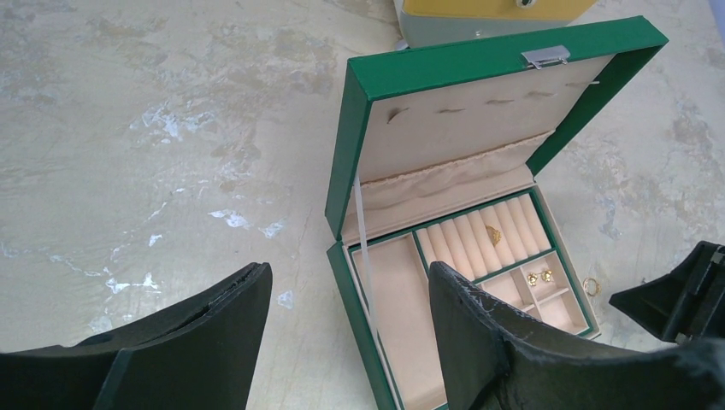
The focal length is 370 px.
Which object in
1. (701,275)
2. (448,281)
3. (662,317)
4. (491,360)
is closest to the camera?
(491,360)

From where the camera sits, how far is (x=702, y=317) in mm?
318

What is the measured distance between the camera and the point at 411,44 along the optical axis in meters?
0.407

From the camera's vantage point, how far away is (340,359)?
1.151 ft

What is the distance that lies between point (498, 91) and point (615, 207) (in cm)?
35.0

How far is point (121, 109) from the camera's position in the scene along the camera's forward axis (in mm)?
357

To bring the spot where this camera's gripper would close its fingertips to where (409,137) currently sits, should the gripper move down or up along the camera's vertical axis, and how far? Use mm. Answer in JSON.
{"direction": "up", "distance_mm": 74}

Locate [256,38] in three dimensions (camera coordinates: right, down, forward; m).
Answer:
(-0.127, -0.193, 0.415)

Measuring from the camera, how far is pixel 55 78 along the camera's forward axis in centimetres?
34.9

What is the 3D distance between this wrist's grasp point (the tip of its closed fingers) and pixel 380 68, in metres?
0.102

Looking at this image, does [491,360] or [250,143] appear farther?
[250,143]

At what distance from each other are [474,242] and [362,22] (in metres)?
0.306

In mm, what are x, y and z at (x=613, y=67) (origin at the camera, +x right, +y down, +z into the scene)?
(189, -108, 280)

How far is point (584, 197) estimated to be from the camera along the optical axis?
0.479m

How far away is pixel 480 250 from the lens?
14.14 inches

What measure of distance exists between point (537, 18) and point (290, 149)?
303 millimetres

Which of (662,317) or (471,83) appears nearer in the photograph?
(471,83)

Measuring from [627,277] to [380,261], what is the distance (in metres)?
0.344

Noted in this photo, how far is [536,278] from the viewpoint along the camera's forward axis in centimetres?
37.9

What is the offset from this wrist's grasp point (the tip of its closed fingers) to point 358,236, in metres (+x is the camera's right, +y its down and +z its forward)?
(-0.001, -0.001, 0.176)

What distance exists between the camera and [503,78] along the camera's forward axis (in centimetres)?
23.8

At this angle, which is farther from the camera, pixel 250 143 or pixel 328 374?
pixel 250 143

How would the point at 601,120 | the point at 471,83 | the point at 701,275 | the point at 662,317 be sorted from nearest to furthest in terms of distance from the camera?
the point at 471,83 → the point at 701,275 → the point at 662,317 → the point at 601,120

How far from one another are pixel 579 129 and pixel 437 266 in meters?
0.268

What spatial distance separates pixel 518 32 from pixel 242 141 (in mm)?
330

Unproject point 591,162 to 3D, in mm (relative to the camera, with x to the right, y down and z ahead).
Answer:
(305, -63, 498)

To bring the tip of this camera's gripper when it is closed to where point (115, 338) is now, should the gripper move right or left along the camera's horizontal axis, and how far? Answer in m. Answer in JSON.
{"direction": "left", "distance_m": 0.042}
